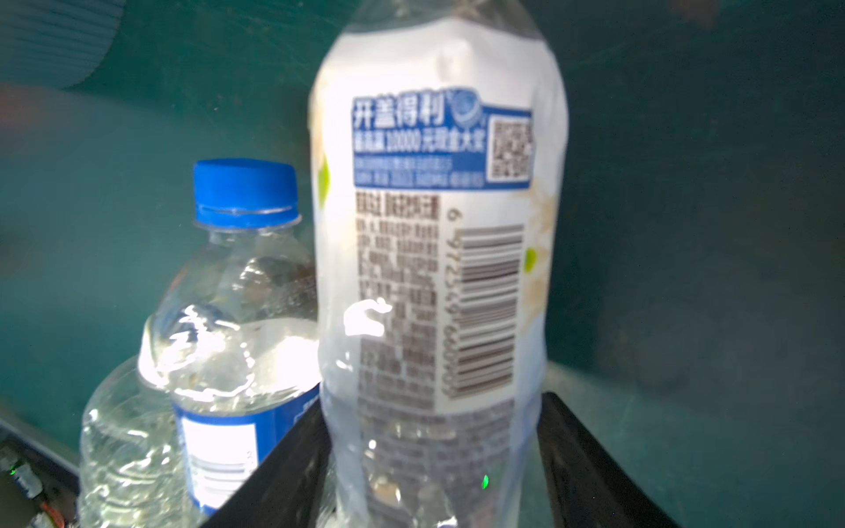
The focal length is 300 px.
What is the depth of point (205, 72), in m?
0.139
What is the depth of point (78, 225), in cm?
20.3
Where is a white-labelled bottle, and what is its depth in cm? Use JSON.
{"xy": [434, 228], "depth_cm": 5.6}
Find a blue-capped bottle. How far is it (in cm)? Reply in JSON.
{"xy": [228, 297], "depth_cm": 9.4}
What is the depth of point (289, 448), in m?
0.071
